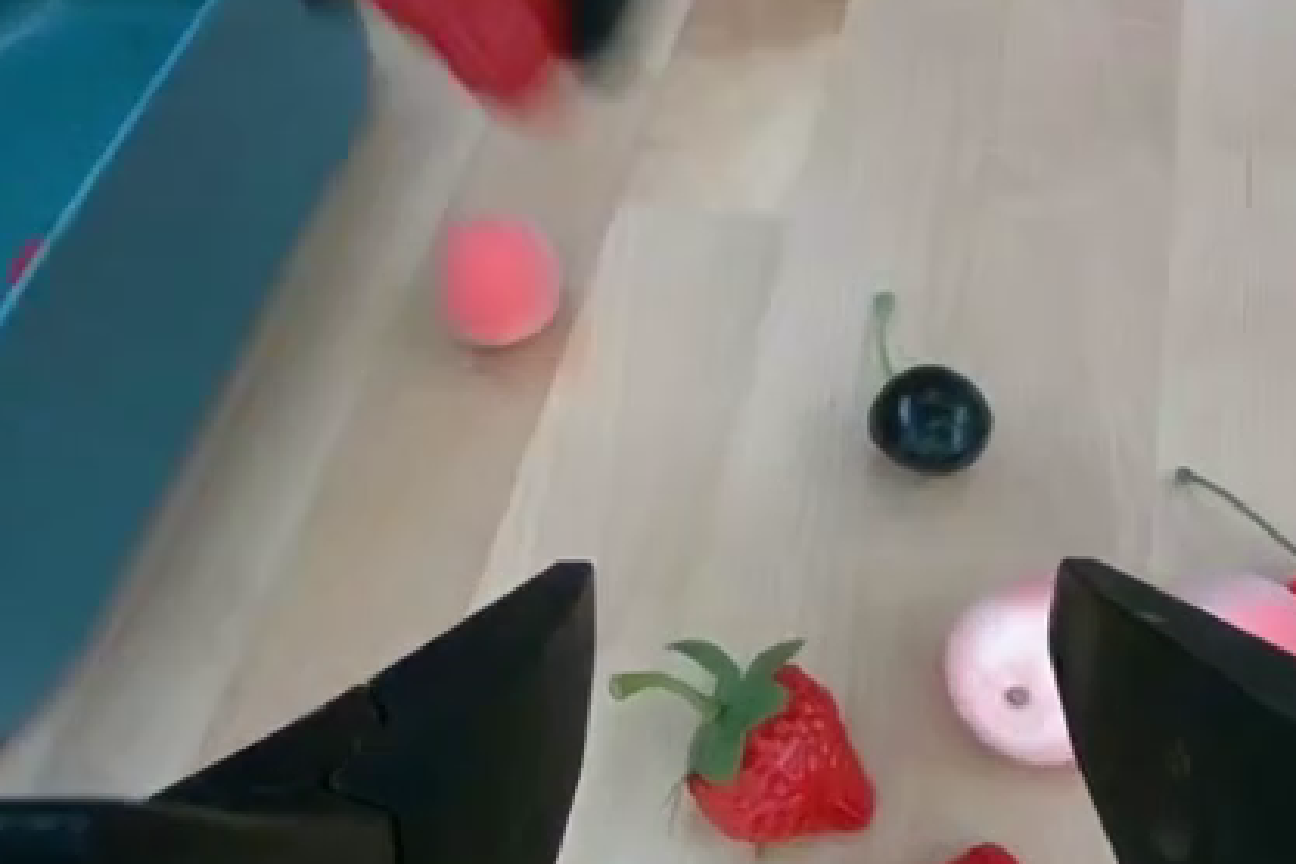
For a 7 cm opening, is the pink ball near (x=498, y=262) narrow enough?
Yes.
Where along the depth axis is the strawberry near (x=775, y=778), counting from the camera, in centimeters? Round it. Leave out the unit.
17
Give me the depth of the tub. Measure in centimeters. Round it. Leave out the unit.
33
